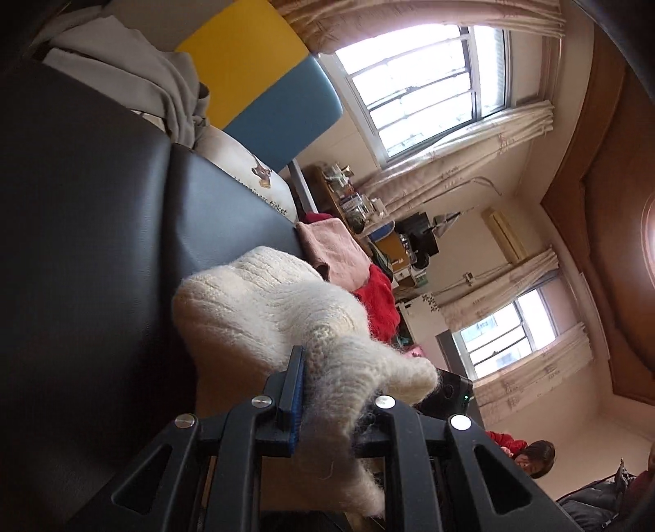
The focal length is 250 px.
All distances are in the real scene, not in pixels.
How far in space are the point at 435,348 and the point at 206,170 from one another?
9.756 ft

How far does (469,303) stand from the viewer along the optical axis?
2.724 m

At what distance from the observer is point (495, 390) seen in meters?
2.642

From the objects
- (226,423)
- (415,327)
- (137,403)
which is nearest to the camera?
(226,423)

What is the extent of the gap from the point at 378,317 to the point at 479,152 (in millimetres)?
1590

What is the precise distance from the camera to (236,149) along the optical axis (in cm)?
72.3

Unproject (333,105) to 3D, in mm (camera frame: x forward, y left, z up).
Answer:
(912, -53, 806)

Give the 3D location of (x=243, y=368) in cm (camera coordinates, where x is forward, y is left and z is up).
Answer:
(11.9, 3.9, -4.0)

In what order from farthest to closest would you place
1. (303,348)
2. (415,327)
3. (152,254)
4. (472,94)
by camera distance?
(415,327)
(472,94)
(152,254)
(303,348)

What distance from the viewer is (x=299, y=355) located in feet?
0.357

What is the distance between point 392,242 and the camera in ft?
7.463

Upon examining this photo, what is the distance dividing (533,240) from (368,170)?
8.252 ft

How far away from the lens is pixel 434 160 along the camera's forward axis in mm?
1482

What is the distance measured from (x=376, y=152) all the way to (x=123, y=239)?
170.5 centimetres

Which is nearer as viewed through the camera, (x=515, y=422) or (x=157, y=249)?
(x=157, y=249)

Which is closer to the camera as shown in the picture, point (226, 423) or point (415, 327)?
point (226, 423)

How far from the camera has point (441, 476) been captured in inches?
2.15

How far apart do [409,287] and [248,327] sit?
277.6 centimetres

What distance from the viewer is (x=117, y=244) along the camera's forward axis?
18.3 cm

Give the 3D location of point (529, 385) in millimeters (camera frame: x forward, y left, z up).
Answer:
(2401, -2860, -1334)

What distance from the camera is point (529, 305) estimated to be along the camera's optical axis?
257.9 centimetres

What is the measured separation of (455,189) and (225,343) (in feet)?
7.763

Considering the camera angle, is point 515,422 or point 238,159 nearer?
point 238,159
